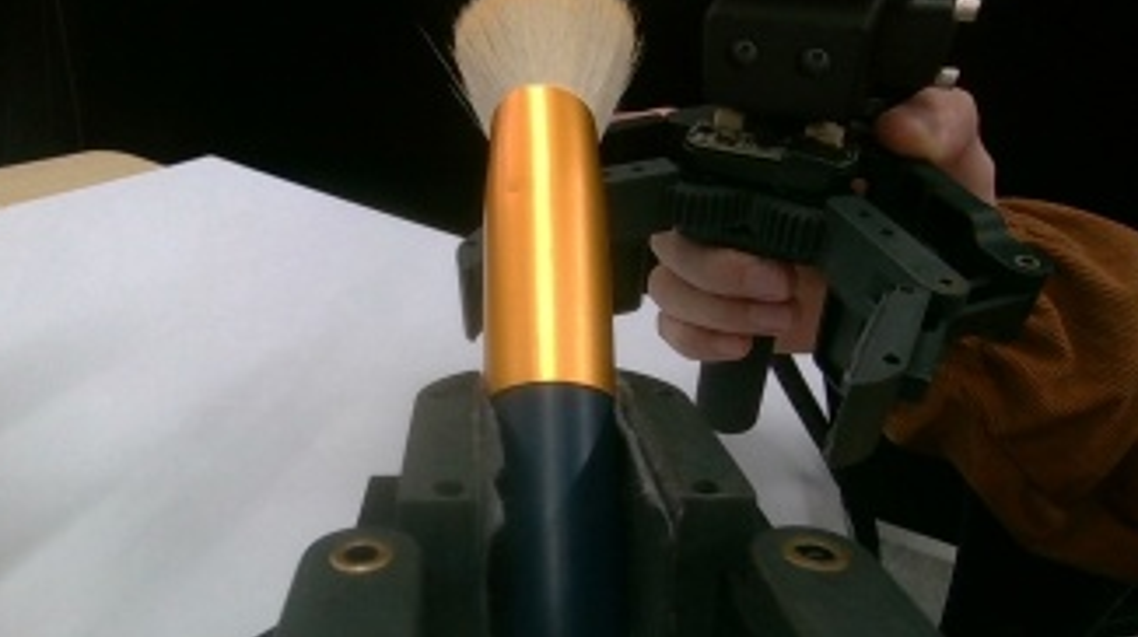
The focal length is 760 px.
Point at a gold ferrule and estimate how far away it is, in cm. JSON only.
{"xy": [547, 264], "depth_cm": 8.8}
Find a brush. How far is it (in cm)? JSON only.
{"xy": [547, 26], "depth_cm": 9.9}
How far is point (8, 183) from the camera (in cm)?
52.7
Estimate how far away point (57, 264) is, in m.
0.402
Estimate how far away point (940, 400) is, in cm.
28.3
